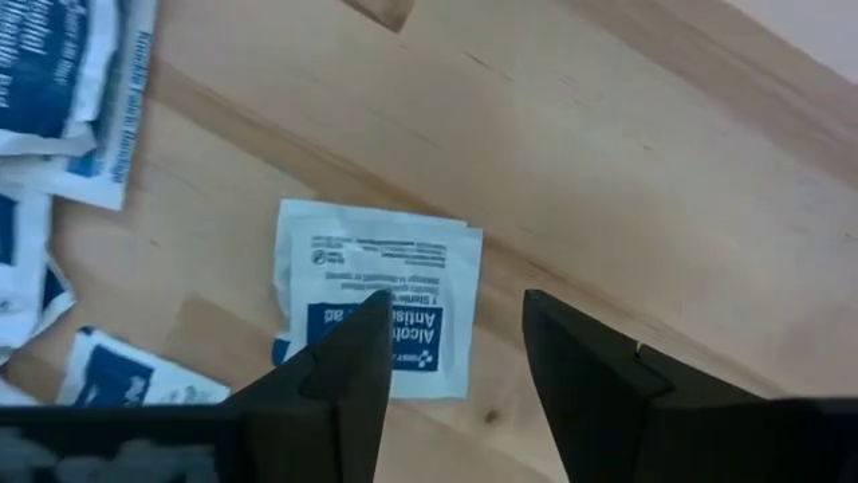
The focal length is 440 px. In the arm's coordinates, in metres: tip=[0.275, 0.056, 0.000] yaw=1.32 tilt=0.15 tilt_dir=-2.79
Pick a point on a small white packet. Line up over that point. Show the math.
Small white packet: pixel (117, 376)
Spot straight below the gripper: (470, 299)
Error right in the image: about -0.101 m
Error up in the image: about -0.024 m
Image right, in the arm's axes = (cos(yaw), sin(yaw)) = (cos(1.32), sin(1.32)) = (0.248, 0.969)
Image up, in the arm's axes = (-sin(yaw), cos(yaw)) = (-0.969, 0.248)
Move = error right * image right + error up * image up = -0.101 * (0.248, 0.969) + (-0.024) * (-0.969, 0.248) = (-0.002, -0.104) m
Target = tip + move = (0.275, 0.056) + (-0.002, -0.104) = (0.273, -0.048) m
Distance to move = sqrt((-0.002)^2 + (-0.104)^2) = 0.104 m
Lined up before moving (within 0.02 m)? 0.104 >= 0.02, so no
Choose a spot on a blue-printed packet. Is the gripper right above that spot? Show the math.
Blue-printed packet: pixel (60, 34)
Spot straight below the gripper: (470, 299)
Error right in the image: about -0.095 m
Error up in the image: about 0.066 m
Image right, in the arm's axes = (cos(yaw), sin(yaw)) = (cos(1.32), sin(1.32)) = (0.248, 0.969)
Image up, in the arm's axes = (-sin(yaw), cos(yaw)) = (-0.969, 0.248)
Move = error right * image right + error up * image up = -0.095 * (0.248, 0.969) + 0.066 * (-0.969, 0.248) = (-0.088, -0.076) m
Target = tip + move = (0.275, 0.056) + (-0.088, -0.076) = (0.187, -0.020) m
Distance to move = sqrt((-0.088)^2 + (-0.076)^2) = 0.116 m
Lined up (within 0.02 m)? 0.116 >= 0.02, so no
